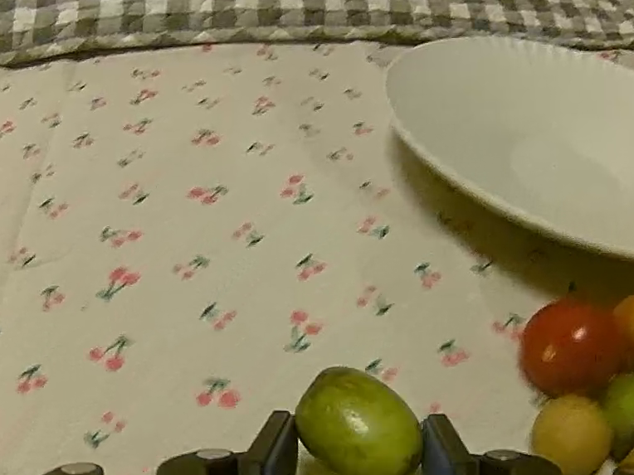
Query: In the image, does the empty white plate at column 577, row 148 appear up or down from the green oval fruit at column 358, row 438?
Result: up
Query: In comparison to the green oval fruit at column 358, row 438, how is the empty white plate at column 577, row 148 placed relative to the camera: farther or closer?
Result: farther
Query: The empty white plate at column 577, row 148 stays put; if you carried the green oval fruit at column 358, row 438 there, would you move it right or left across the image?
Result: right
Query: Is the green oval fruit at column 358, row 438 narrow enough to fit between the fingers when they open to 2 cm? Yes or no?
Result: no
